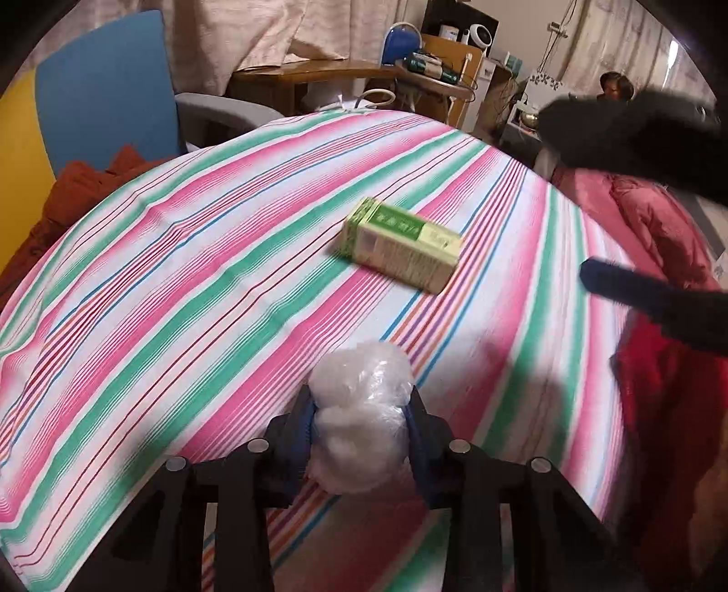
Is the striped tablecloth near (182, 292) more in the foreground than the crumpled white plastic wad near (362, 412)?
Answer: No.
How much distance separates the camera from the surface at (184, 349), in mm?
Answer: 132 millimeters.
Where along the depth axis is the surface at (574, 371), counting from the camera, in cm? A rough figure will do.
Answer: 15 centimeters.
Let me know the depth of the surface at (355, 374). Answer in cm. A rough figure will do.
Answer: 11 centimeters.
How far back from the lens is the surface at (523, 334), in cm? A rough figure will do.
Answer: 17 centimeters.
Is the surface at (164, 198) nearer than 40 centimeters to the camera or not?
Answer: Yes.
